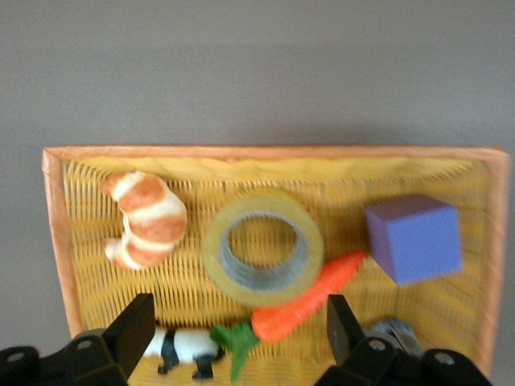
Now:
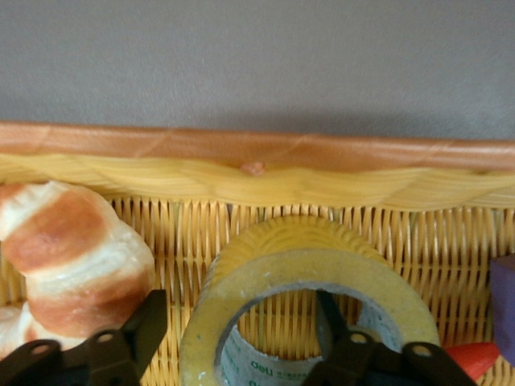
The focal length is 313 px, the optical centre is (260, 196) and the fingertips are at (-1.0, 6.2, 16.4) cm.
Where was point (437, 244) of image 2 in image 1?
[335, 199]
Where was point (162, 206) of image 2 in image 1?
[188, 184]
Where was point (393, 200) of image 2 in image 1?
[306, 175]
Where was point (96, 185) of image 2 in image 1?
[158, 172]
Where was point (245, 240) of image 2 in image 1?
[232, 199]
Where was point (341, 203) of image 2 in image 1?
[280, 178]
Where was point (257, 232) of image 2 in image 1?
[238, 195]
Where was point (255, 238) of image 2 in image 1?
[236, 196]
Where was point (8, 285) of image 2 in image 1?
[114, 226]
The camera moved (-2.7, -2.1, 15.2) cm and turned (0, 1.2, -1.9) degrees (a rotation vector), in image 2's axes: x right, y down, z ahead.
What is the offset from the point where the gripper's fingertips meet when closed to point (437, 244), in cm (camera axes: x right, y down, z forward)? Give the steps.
Match in image 1: (335, 199)
Lens distortion: small
Corrected for the turn = (335, 199) rotated by (0, -1.2, 1.9) degrees = (328, 201)
Parallax in x = 328 - 437 = -109 px
Pixels from centre = 328 - 260 = 68 px
Depth = (focal length * move right - pixels from centre * move ahead) / parallax = (313 * (-2.7) - 68 * 15.2) / (-109) = (-845.1 - 1033.6) / (-109) = -1878.7 / (-109) = 17.2 cm
Right of the camera = (x - centre x) * depth / focal length = (437 - 260) * 17.2 / 313 = 9.7 cm
Down from the camera = (y - centre y) * depth / focal length = (244 - 196) * 17.2 / 313 = 2.6 cm
Offset = (right, down, depth) - fingertips = (9.7, 2.6, 17.2) - (-1.0, 6.2, 16.4) = (10.7, -3.6, 0.8) cm
Would closing now pinch that exact spot? no
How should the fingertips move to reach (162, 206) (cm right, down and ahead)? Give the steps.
Match in image 1: (188, 184)
Lens distortion: small
Corrected for the turn = (188, 184) rotated by (0, -1.2, 1.9) degrees = (182, 181)
Parallax in y = 181 - 206 = -25 px
Pixels from centre = 181 - 196 = -15 px
Depth = (focal length * move down - pixels from centre * move ahead) / parallax = (313 * (-2.1) - (-15) * 15.2) / (-25) = (-657.3 - (-228)) / (-25) = -429.3 / (-25) = 17.2 cm
Right of the camera = (x - centre x) * depth / focal length = (162 - 260) * 17.2 / 313 = -5.4 cm
Down from the camera = (y - centre y) * depth / focal length = (206 - 196) * 17.2 / 313 = 0.5 cm
Offset = (right, down, depth) - fingertips = (-5.4, 0.5, 17.2) - (-1.0, 6.2, 16.4) = (-4.4, -5.7, 0.8) cm
Would closing now pinch that exact spot? no
